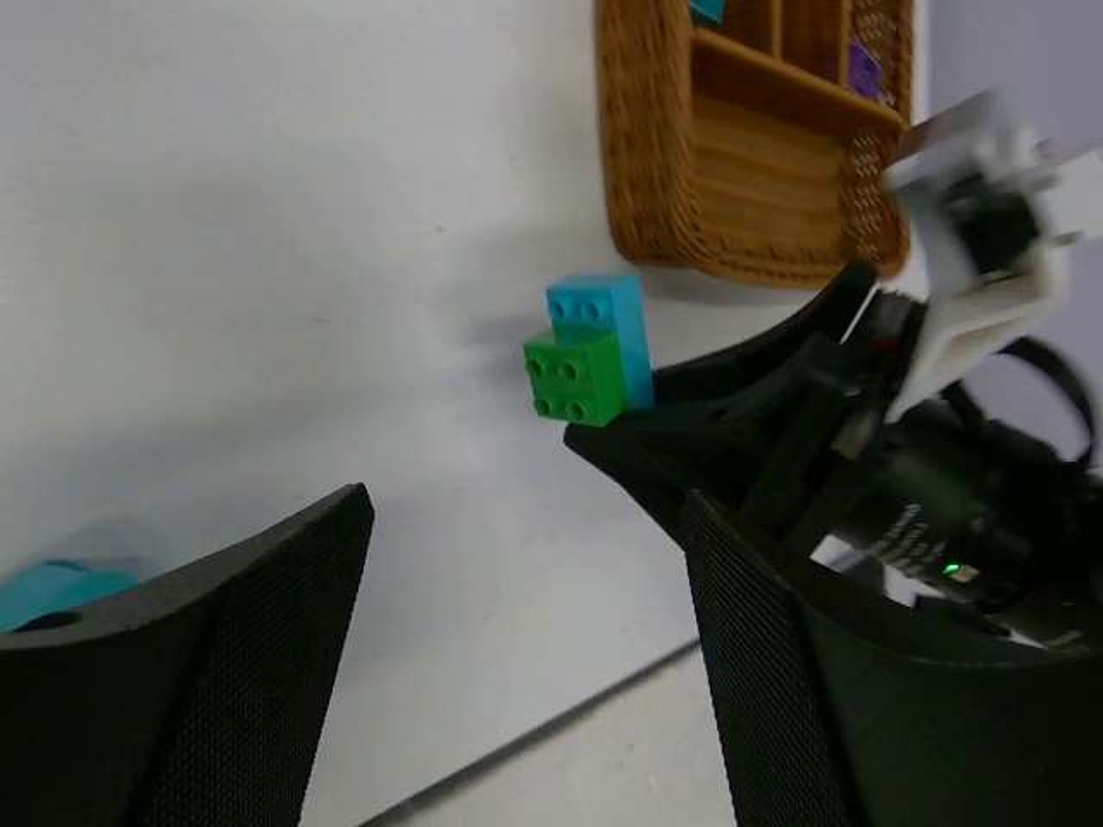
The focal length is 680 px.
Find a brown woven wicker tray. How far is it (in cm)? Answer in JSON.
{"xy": [745, 155], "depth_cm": 47.3}
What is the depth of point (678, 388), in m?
0.27
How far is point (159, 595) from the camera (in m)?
0.09
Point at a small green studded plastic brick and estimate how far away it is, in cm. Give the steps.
Position in the image: (573, 362)
Edge pixels: (568, 328), (583, 422)
Apparent span = √((583 - 568)² + (422 - 328)²) = 95 px
Physical span ≈ 3.6 cm
Depth = focal length · physical span / apparent span = 680 · 3.6 / 95 = 25.8 cm
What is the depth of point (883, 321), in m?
0.20
